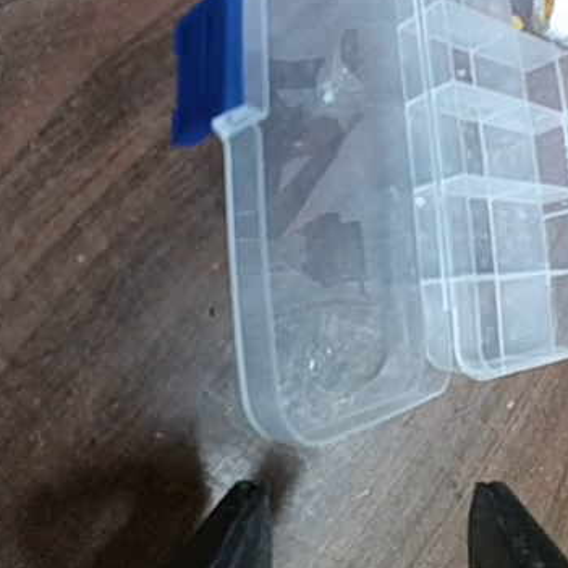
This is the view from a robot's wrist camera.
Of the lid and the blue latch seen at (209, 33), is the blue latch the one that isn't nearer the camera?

No

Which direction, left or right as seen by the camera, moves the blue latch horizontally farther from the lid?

Left

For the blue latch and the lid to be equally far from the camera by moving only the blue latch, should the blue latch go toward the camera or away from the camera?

Away from the camera

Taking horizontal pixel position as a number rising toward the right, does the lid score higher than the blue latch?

Yes

